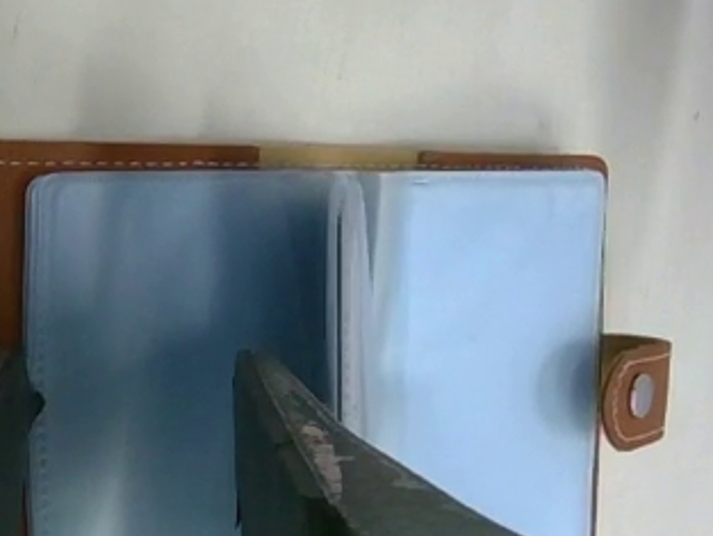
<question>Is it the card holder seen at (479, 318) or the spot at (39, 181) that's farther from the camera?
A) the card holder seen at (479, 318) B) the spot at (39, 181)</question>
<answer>A) the card holder seen at (479, 318)</answer>
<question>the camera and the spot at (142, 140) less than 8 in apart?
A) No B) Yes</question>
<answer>B) Yes</answer>
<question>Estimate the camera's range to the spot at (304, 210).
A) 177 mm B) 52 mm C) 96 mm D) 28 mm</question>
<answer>A) 177 mm</answer>
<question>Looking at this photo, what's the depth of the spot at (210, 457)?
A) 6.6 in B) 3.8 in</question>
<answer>A) 6.6 in</answer>
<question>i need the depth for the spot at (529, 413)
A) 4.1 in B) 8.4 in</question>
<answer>B) 8.4 in</answer>
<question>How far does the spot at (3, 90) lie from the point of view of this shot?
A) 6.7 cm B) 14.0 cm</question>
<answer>B) 14.0 cm</answer>
